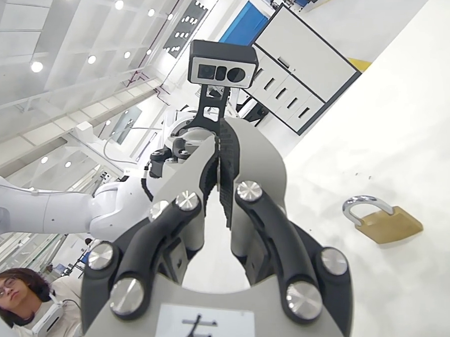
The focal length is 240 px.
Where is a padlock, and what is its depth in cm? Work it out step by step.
Pixel: (389, 225)
Edge pixels: (348, 198), (407, 237)
Apparent span = √((407 - 348)² + (237 - 198)²) = 71 px
Physical span ≈ 6.2 cm
Distance from the camera = focal length × physical span / apparent span = 240 × 6.2 / 71 = 21.0 cm
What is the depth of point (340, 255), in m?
0.070
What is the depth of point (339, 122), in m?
0.424
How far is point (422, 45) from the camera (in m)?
0.338
